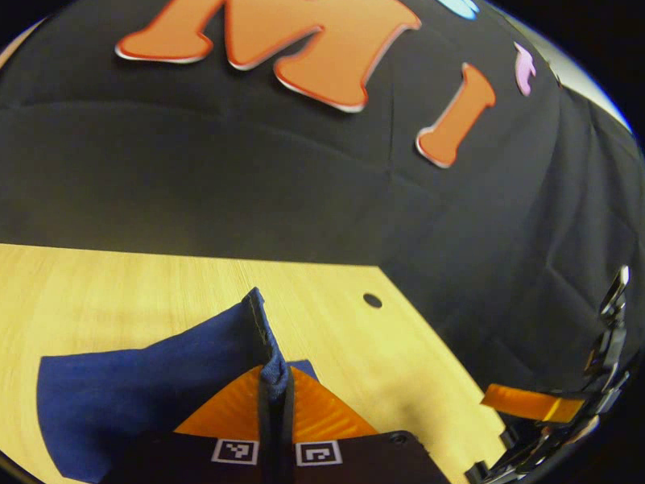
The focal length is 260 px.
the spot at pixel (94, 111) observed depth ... 20.0 cm.
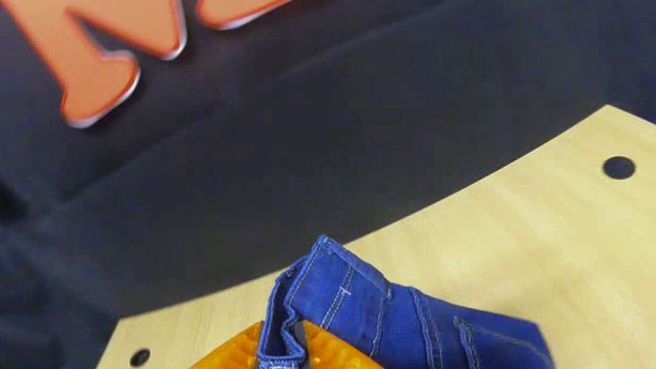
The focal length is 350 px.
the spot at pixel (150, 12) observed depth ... 24.6 cm.
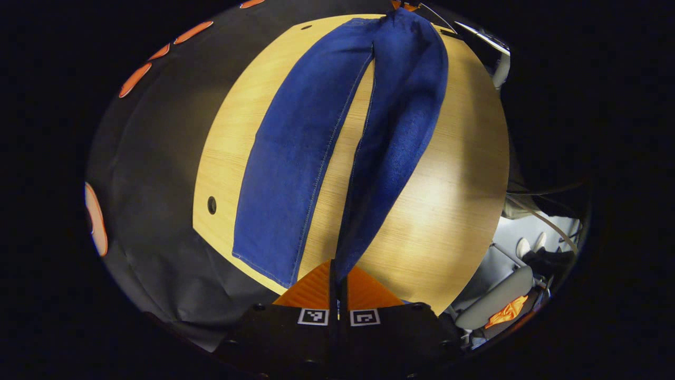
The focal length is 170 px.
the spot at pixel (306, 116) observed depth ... 20.8 cm.
